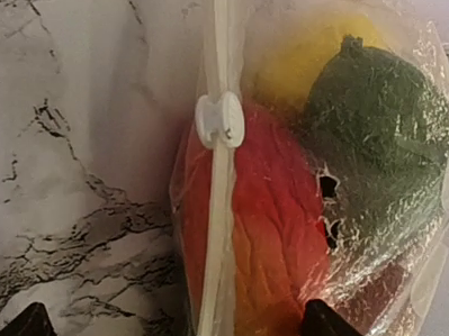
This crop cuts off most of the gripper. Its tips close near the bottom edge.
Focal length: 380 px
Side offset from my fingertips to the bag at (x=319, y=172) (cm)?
4.7 centimetres right
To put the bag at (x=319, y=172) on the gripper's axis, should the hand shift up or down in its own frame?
up
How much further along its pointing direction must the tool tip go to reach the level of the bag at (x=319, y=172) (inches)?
1.5 inches
